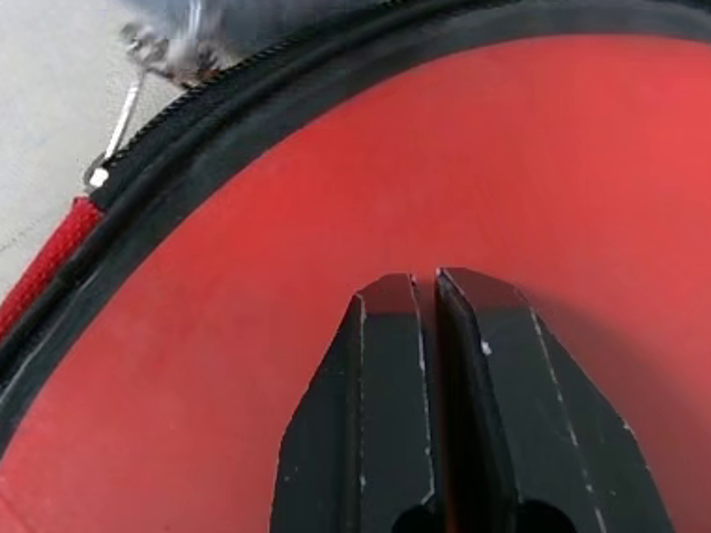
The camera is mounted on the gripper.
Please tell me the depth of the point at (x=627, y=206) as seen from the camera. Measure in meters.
Approximately 0.110m
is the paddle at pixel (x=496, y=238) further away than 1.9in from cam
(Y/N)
Y
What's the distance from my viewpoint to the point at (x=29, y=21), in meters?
Approximately 0.150m
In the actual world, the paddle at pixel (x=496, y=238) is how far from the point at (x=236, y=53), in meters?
Approximately 0.050m
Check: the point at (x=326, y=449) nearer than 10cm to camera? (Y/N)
Y
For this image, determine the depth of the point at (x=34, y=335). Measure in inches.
Approximately 4.0in
